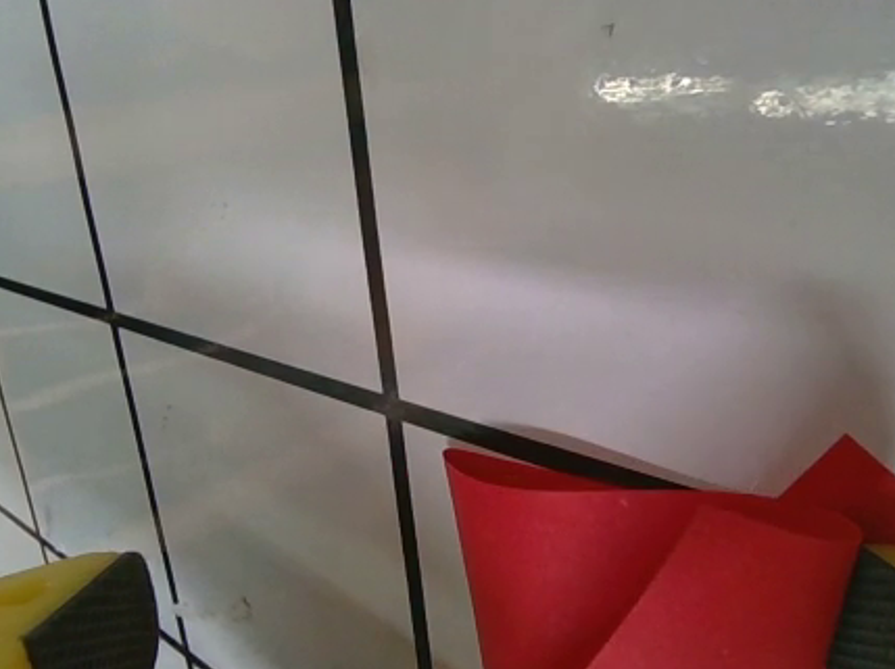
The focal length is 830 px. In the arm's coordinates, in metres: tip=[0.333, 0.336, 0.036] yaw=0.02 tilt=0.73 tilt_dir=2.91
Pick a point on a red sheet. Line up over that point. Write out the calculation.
Red sheet: pixel (658, 622)
Spot straight below the gripper: (588, 517)
Gap right in the image: about 0.014 m
Gap up in the image: about -0.004 m
Image right, in the arm's axes = (cos(yaw), sin(yaw)) = (cos(0.02), sin(0.02)) = (1.000, 0.020)
Image up, in the arm's axes = (-sin(yaw), cos(yaw)) = (-0.020, 1.000)
Move = gap right * image right + gap up * image up = 0.014 * (1.000, 0.020) + (-0.004) * (-0.020, 1.000) = (0.014, -0.004) m
Target = tip + move = (0.333, 0.336) + (0.014, -0.004) = (0.347, 0.332) m
Length of the move = sqrt(0.014^2 + (-0.004)^2) = 0.015 m
Lined up before moving (within 0.02 m)? 0.015 < 0.02, so yes
